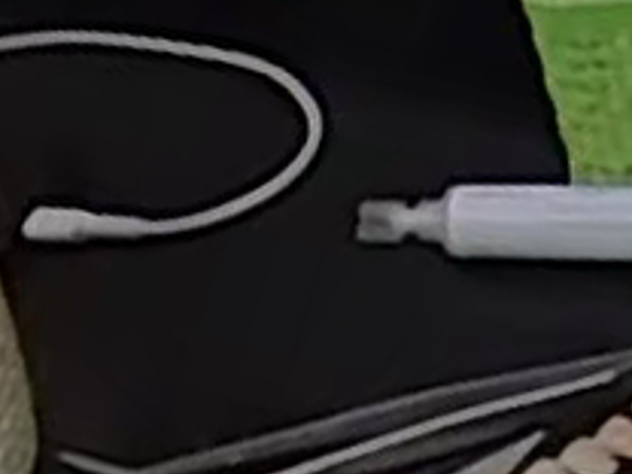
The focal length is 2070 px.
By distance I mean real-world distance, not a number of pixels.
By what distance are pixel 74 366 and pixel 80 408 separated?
0.01m

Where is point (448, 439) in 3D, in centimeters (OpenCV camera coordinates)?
(2.6, 4.0, 41.1)

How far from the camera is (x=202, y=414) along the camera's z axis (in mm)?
556

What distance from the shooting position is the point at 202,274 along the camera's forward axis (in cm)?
54.7

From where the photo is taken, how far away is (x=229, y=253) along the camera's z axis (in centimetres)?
54.5

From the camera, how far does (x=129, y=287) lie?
1.812 feet

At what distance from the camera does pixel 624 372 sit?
1.346 ft

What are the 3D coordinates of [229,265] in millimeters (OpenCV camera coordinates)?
(-22, 7, 545)

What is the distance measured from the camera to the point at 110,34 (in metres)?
0.62

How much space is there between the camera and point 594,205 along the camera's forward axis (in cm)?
47.8

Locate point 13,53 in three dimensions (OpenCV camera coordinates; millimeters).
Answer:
(-90, -55, 624)

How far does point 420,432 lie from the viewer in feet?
1.35

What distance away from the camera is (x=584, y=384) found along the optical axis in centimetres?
41.1
